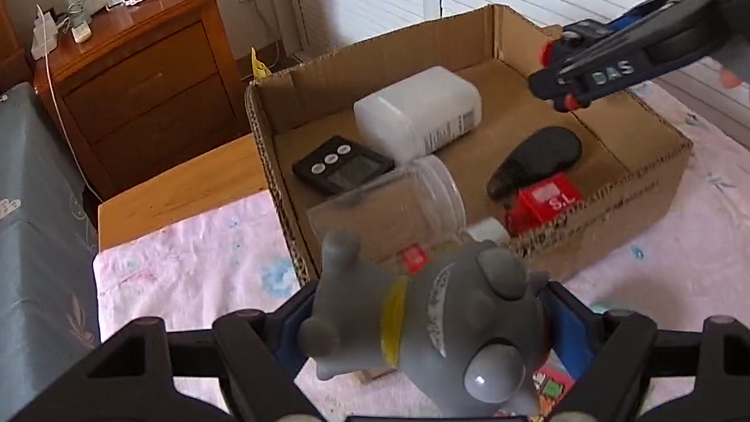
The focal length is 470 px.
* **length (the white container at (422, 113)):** 98 mm
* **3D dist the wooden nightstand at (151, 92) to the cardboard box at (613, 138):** 1008 mm
